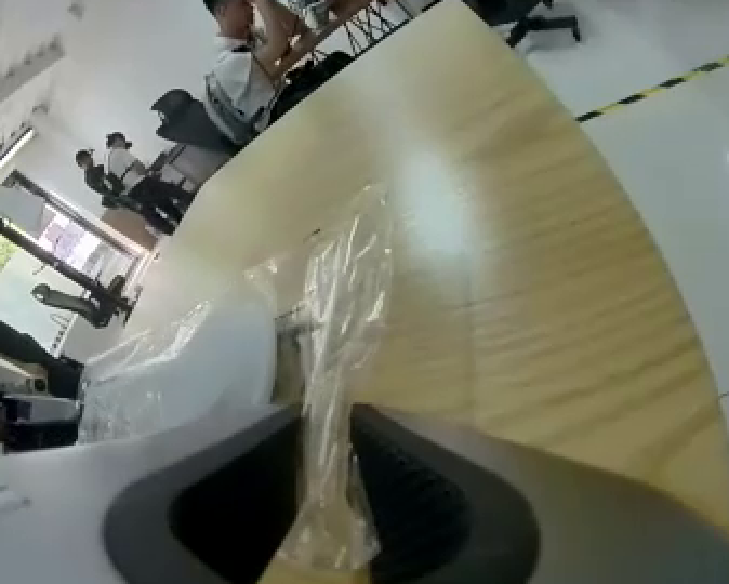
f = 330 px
1. If you measured straight from the point at (148, 91) to the point at (68, 245) with a ruler, what would you get?
99.8 inches
2. Of the point at (284, 267) and the point at (561, 52), which sits deeper in the scene?
the point at (561, 52)
3. i need the depth for the point at (520, 392)
4.1 inches
4. For this image, determine the depth of the point at (68, 245).
139.8 inches
5. Distance from camera to the point at (429, 472): does it exceed 6 inches? Yes or no?
no
